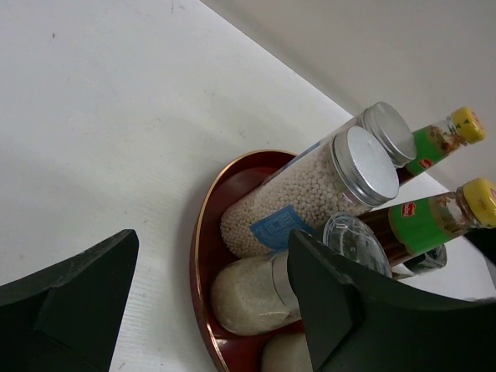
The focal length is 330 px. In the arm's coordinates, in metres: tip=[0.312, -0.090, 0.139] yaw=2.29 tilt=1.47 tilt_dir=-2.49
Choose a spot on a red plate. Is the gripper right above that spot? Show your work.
Red plate: at (237, 354)
Going straight down, the gripper lands at: (116, 299)
Gap right in the picture ≈ 0.105 m
Gap up in the picture ≈ -0.030 m
Picture right, in the arm's axes = (cos(yaw), sin(yaw)) = (cos(2.29), sin(2.29)) = (-0.659, 0.752)
Picture up, in the arm's axes = (-sin(yaw), cos(yaw)) = (-0.752, -0.659)
Move = gap right · picture right + gap up · picture up = 0.105 · (-0.659, 0.752) + (-0.030) · (-0.752, -0.659) = (-0.047, 0.099) m
New position = tip + move = (0.312, -0.090) + (-0.047, 0.099) = (0.265, 0.009) m
Length of the move = √((-0.047)² + 0.099²) = 0.110 m
Lined up (within 0.02 m)? 0.110 ≥ 0.02, so no
